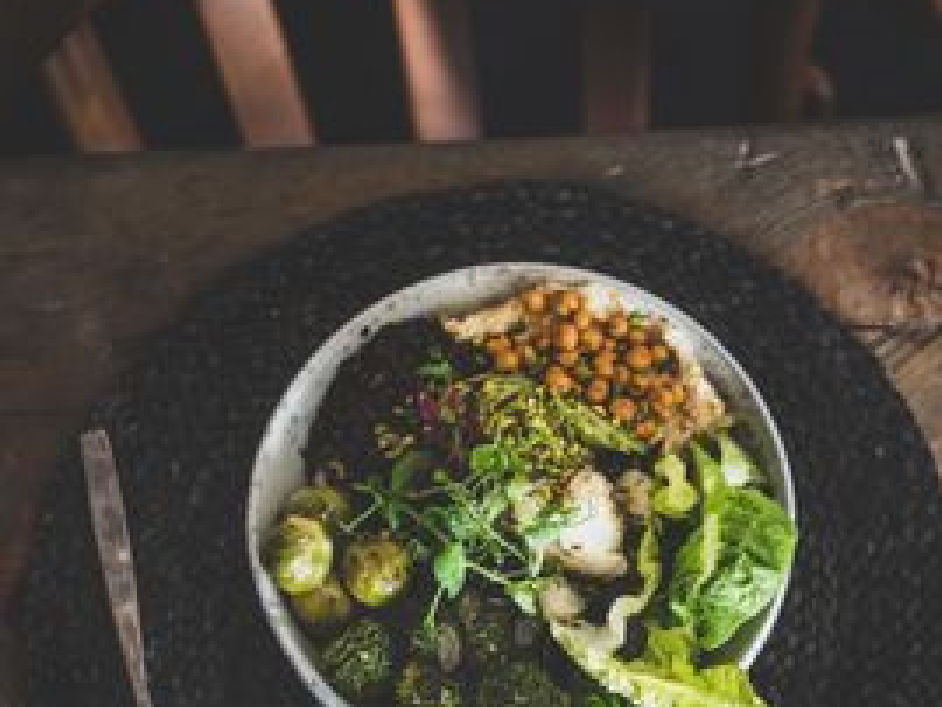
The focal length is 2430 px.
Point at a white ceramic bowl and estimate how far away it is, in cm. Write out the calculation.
Location: (295, 439)
Opposite edges: (260, 600), (730, 355)
Size in pixels = √((730 − 260)² + (600 − 355)²) = 530 px
Physical size ≈ 21.6 cm
Distance from the camera = focal length × physical size / size in pixels = 2430 × 21.6 / 530 = 99.0 cm
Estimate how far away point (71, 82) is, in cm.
110.5
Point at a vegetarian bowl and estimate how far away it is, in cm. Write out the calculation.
Location: (527, 523)
Opposite edges: (253, 481), (786, 572)
Size in pixels = √((786 − 253)² + (572 − 481)²) = 541 px
Physical size ≈ 21.9 cm
Distance from the camera = focal length × physical size / size in pixels = 2430 × 21.9 / 541 = 98.4 cm
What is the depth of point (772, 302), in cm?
103.9
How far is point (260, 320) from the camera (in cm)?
103.0
